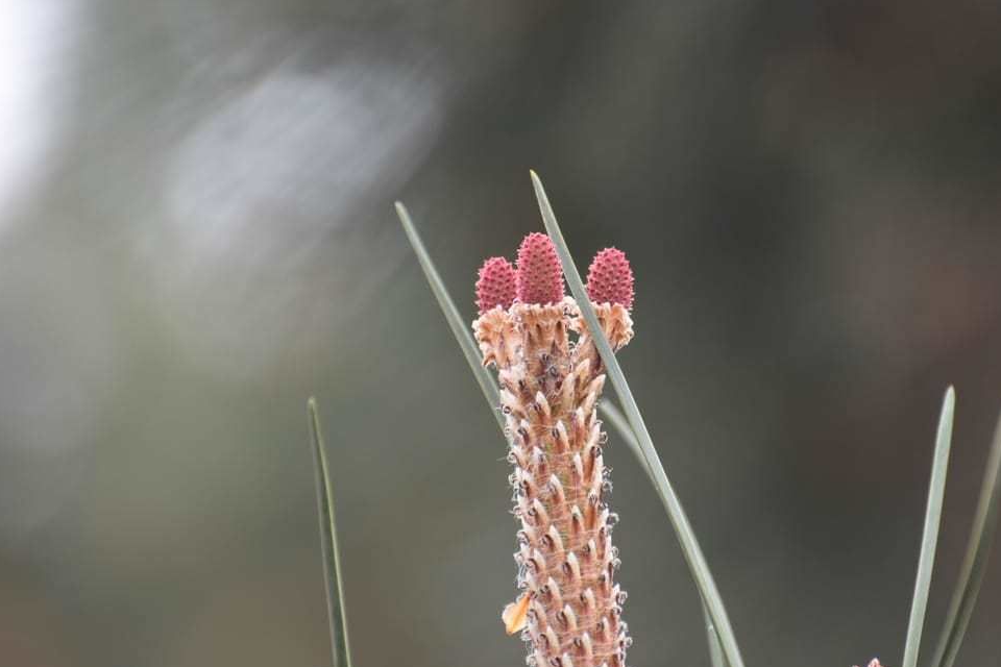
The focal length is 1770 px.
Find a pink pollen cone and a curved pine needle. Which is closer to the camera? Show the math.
Pink pollen cone: pixel (538, 271), depth ~ 19.1 cm
Curved pine needle: pixel (454, 317), depth ~ 21.9 cm
Depths: 19.1 < 21.9
Answer: pink pollen cone
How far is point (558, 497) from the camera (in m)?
0.188
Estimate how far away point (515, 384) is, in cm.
19.1
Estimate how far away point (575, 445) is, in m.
0.191
